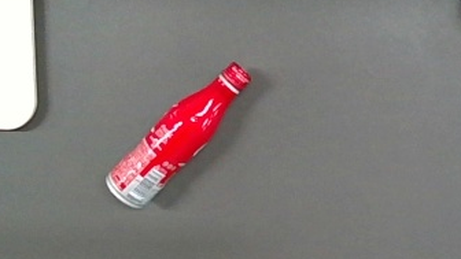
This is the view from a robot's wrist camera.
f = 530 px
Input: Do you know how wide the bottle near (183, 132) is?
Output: 50 mm
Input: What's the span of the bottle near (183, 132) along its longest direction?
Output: 190 mm
